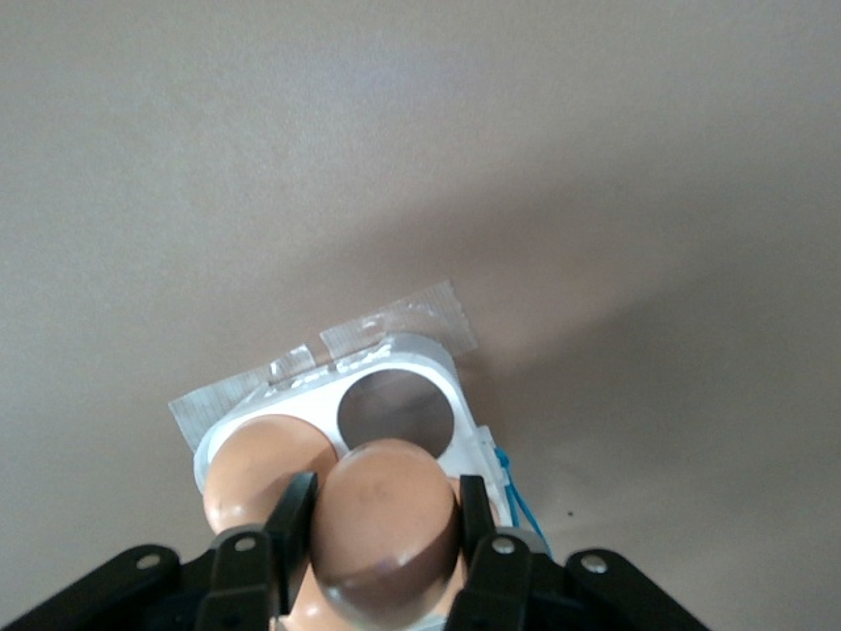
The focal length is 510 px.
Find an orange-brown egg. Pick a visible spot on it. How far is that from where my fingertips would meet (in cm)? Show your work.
Where the fingertips would meet: pixel (390, 502), depth: about 16.4 cm
Orange-brown egg: pixel (255, 463), depth: about 16.2 cm
Forward = object depth - fingertip depth = 16.2 - 16.4 = -0.2 cm
Right of the fingertips: about -4.3 cm
Down from the fingertips: about -1.3 cm
Straight-line distance = sqrt(forward^2 + right^2 + down^2) = sqrt((-0.2)^2 + (-4.3)^2 + (-1.3)^2) = 4.5 cm
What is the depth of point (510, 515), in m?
0.19
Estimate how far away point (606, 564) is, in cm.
10.5
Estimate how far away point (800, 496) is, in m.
0.22
